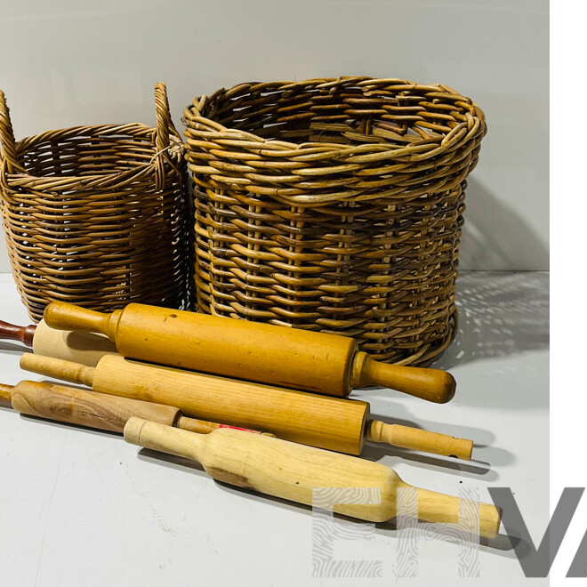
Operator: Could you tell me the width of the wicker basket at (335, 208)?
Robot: ~32.0 cm
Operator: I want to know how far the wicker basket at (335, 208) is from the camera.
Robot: ~108.7 cm
